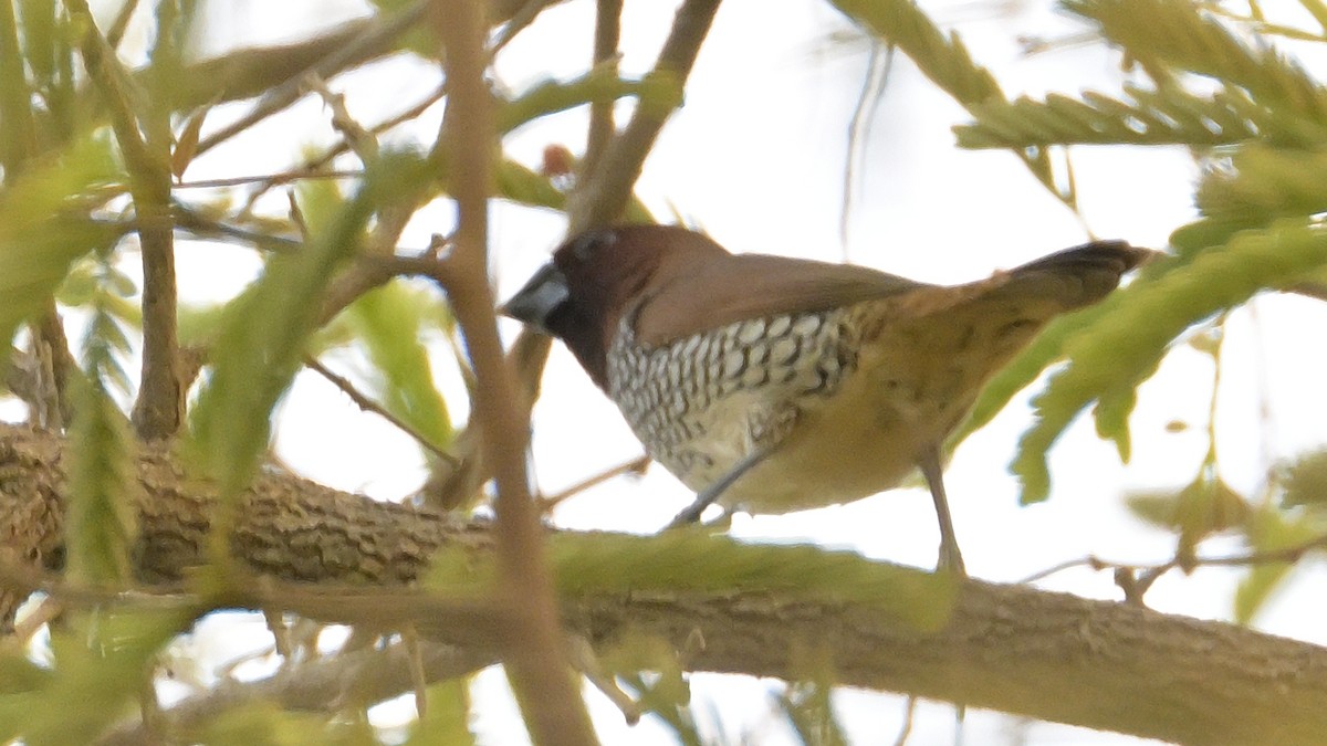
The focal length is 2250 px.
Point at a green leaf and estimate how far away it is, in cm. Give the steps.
Pixel: (744, 571)
Endpoints: (550, 555), (955, 591)
Span in the image = sqrt((955 - 550)^2 + (591 - 555)^2) = 407 px
Real span ≈ 6.2 cm
Distance = focal length * real span / span in the image = 2250 * 6.2 / 407 = 34.3 cm
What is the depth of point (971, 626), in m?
0.508
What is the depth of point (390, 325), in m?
0.568
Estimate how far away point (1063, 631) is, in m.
0.514
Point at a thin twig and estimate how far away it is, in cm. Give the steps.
Pixel: (272, 178)
Endpoints: (175, 185), (363, 171)
Span in the image = sqrt((363 - 175)^2 + (185 - 171)^2) = 189 px
Real span ≈ 3.3 cm
Distance = focal length * real span / span in the image = 2250 * 3.3 / 189 = 39.3 cm
